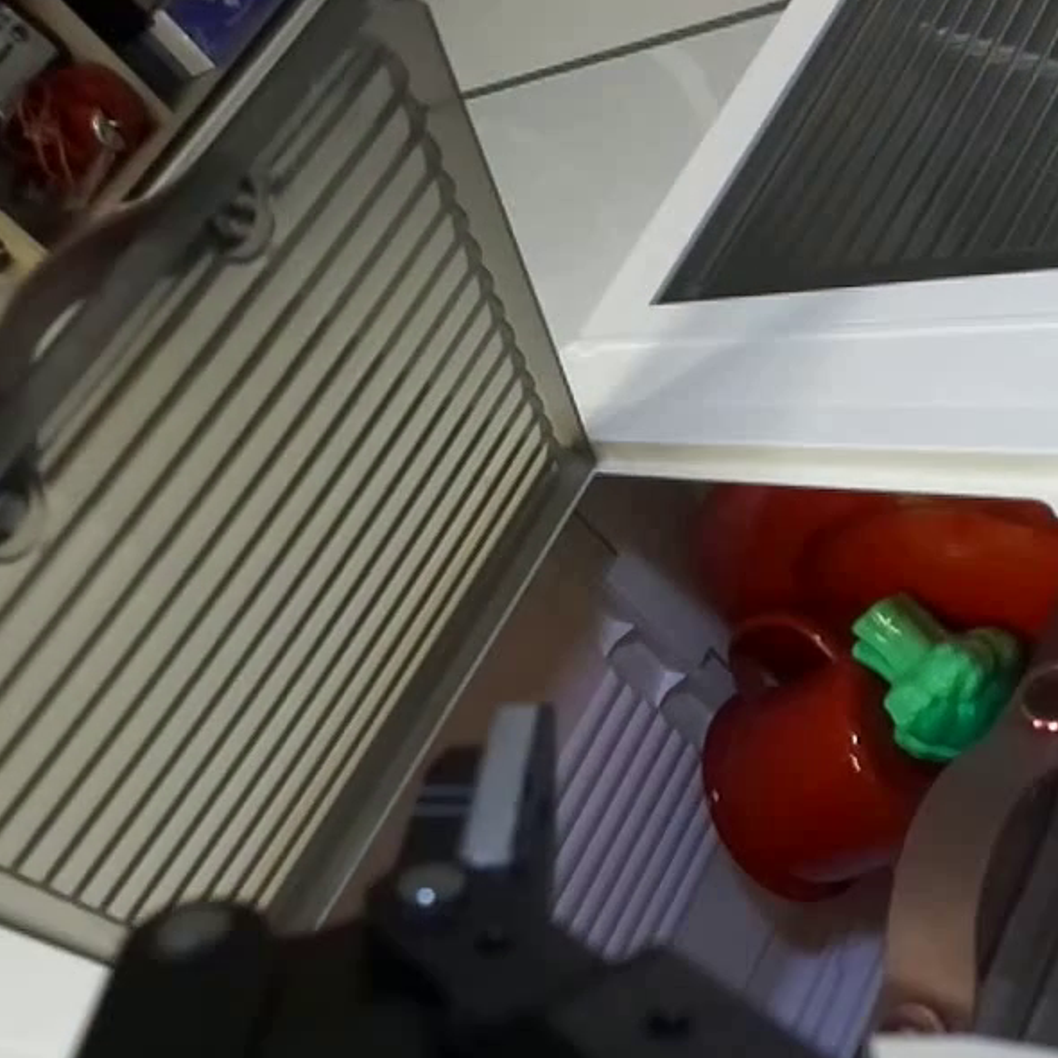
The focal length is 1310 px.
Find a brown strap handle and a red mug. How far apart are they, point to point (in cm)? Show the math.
Brown strap handle: pixel (947, 877), depth ≈ 25.6 cm
Red mug: pixel (811, 780), depth ≈ 50.0 cm
Difference in the image plane ≈ 1.5 cm
Depth difference = 50.0 - 25.6 = 24.4 cm
Straight-line distance = sqrt(difference in the image plane^2 + depth difference^2) = sqrt(1.5^2 + 24.4^2) = 24.4 cm
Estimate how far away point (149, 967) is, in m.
0.10
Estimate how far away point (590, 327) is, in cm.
47.9
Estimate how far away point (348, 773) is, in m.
0.40
